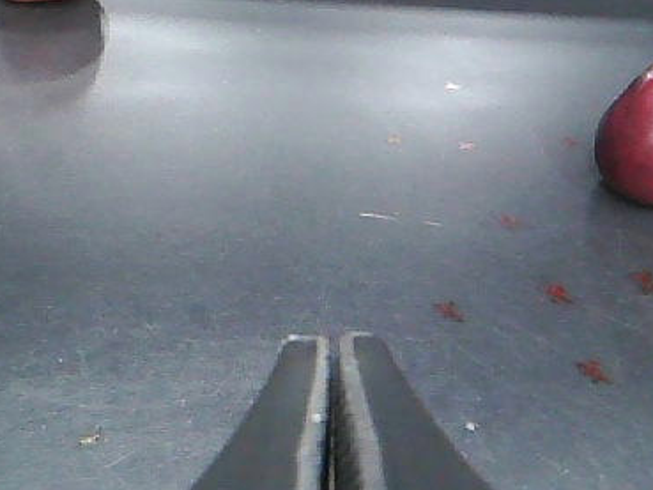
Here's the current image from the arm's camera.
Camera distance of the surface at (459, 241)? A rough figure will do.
Approximately 20 in
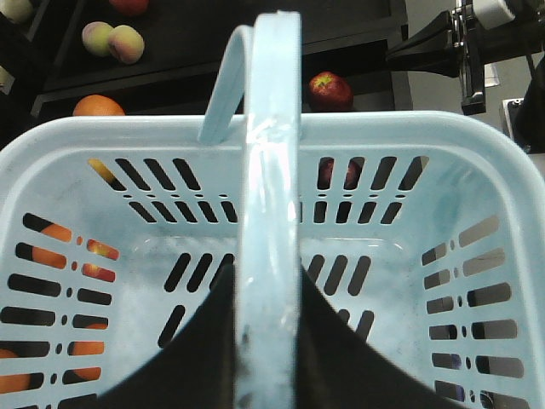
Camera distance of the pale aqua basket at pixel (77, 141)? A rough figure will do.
Approximately 9 in
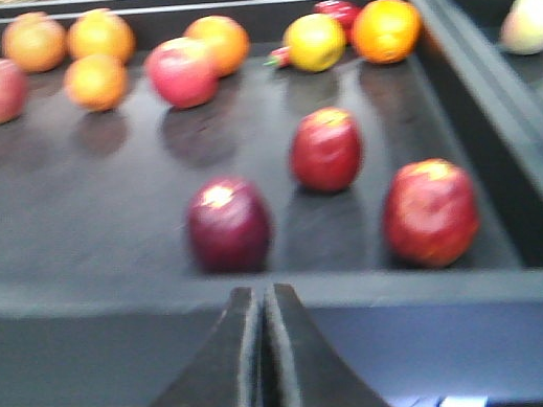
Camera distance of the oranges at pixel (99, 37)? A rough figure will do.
Approximately 34 in
